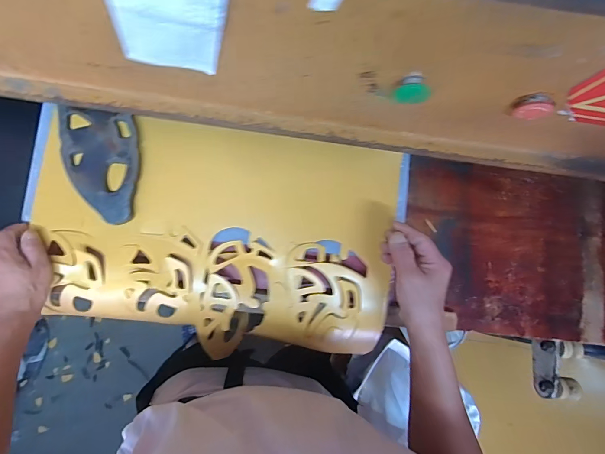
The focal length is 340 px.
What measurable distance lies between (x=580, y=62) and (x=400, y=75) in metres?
0.166

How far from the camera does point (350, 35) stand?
1.063ft

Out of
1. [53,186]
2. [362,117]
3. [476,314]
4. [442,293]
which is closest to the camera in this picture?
[442,293]

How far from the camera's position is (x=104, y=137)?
1.717 ft

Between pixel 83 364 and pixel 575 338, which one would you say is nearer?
pixel 575 338

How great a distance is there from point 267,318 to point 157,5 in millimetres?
429

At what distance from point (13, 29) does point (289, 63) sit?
0.319 meters

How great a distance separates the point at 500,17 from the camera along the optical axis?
0.926 feet

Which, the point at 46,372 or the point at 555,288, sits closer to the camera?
the point at 555,288

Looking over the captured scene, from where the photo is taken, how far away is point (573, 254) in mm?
664

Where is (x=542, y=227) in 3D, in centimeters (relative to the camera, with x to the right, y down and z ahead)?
(45.4, 0.0, 64.2)

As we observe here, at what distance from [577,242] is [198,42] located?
2.435 feet

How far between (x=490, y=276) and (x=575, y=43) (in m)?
0.407

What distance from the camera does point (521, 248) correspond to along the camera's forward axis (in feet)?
2.087

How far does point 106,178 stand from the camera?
52.5 centimetres

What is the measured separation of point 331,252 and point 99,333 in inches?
49.60

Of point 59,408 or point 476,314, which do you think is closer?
point 476,314

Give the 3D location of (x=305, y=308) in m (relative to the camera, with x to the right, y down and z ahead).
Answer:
(0.004, 0.131, 0.546)

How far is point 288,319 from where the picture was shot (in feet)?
1.799

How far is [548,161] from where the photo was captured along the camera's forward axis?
554 mm

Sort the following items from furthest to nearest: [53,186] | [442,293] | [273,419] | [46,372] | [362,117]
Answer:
[46,372]
[53,186]
[362,117]
[442,293]
[273,419]

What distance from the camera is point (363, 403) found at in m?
1.323

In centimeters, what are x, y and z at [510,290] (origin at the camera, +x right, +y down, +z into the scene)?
(37.2, 11.4, 60.7)
